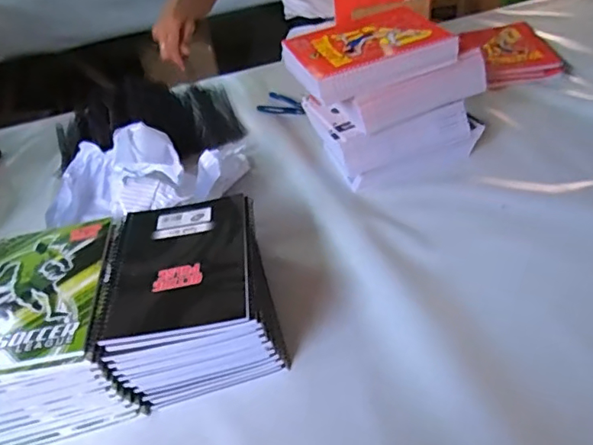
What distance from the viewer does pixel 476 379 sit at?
0.510m

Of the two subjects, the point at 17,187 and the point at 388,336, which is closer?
the point at 388,336

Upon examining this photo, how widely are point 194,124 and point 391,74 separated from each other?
0.455 meters

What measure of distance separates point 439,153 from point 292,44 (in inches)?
10.44

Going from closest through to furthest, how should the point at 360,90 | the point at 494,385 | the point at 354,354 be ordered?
1. the point at 494,385
2. the point at 354,354
3. the point at 360,90

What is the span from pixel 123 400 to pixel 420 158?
1.658 feet

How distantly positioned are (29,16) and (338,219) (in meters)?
1.815

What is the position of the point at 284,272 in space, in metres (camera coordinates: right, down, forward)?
(-0.016, 0.065, 0.661)

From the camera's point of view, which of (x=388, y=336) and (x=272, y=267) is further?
(x=272, y=267)

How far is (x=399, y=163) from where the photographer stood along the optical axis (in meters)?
0.738

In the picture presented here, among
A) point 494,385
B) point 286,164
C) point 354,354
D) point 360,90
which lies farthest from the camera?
point 286,164

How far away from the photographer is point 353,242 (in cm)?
68.9

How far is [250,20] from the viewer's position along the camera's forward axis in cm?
252.9

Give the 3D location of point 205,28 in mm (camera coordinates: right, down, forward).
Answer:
(-431, -922, 2483)

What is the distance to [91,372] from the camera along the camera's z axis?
1.662ft

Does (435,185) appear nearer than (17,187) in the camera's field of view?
Yes

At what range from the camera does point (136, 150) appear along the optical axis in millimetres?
805

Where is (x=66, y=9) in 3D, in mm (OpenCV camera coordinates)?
(-878, -814, 2019)

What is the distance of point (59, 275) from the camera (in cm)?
57.5

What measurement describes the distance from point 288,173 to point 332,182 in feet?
0.252

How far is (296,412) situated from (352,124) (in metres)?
0.400

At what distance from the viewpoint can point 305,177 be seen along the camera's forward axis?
0.827 meters

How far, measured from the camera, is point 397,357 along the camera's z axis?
550mm
